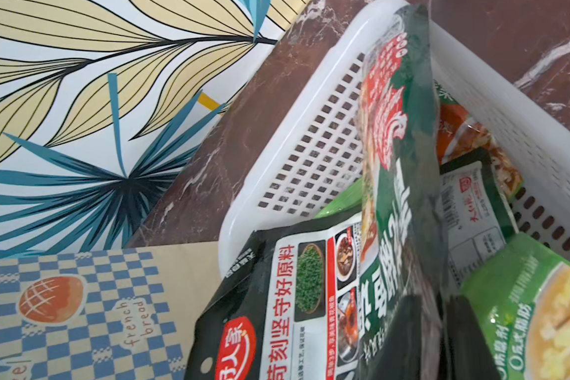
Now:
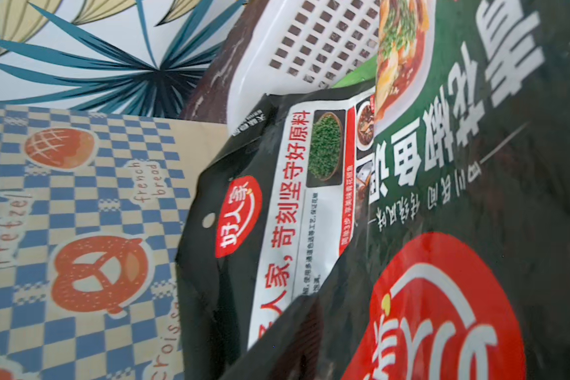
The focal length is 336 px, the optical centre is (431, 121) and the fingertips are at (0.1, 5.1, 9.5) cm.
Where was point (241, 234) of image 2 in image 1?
[239, 377]
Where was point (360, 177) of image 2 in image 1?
[340, 307]
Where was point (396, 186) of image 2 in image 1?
[376, 319]
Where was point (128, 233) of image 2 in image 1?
out of view
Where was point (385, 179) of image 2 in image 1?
[368, 315]
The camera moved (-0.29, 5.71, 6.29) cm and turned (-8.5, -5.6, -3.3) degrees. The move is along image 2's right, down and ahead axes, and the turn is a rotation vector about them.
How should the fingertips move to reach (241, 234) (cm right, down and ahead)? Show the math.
Match in image 1: (239, 377)
Lens distortion: small, but non-square pixels can throw off triangulation
Depth by eye: about 20.0 cm
Right of the camera: about -11.3 cm
Down from the camera: about 6.3 cm
From the fingertips = (right, down, depth) - fingertips = (-11.3, 6.3, 20.0) - (0.1, 5.1, 9.5) = (-11.4, 1.2, 10.5) cm
Is that point where the fingertips would close? no
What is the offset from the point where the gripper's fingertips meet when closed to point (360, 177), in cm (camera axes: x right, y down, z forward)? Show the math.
Match in image 1: (340, 307)
Lens distortion: small, but non-square pixels can throw off triangulation
Depth by eye: about 22.0 cm
Right of the camera: about -4.7 cm
Down from the camera: about 3.4 cm
From the fingertips = (right, down, depth) - fingertips = (-4.7, 3.4, 22.0) - (0.1, 5.1, 9.5) = (-4.8, -1.7, 12.5) cm
Is that point where the fingertips would close? no
